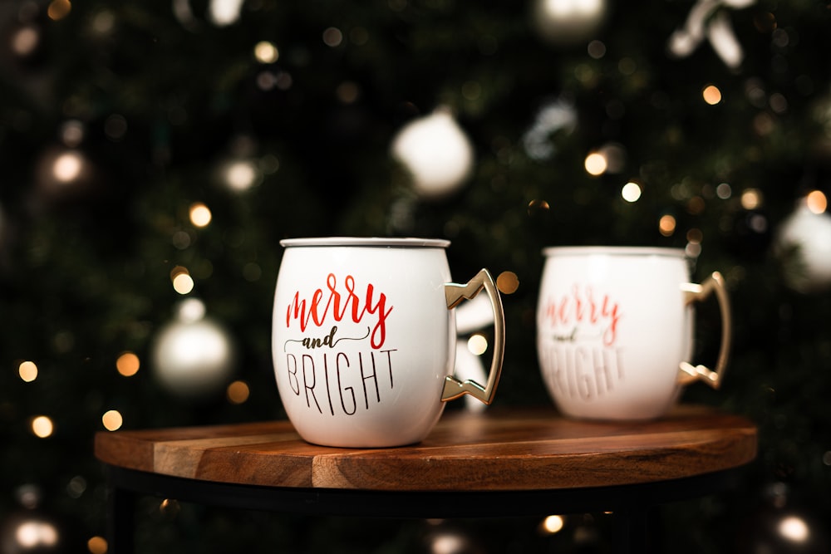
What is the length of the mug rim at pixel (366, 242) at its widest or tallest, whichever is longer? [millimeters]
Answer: 84 millimetres
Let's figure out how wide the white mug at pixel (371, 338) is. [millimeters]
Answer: 105 millimetres
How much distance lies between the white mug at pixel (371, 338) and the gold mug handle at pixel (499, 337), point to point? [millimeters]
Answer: 66 millimetres
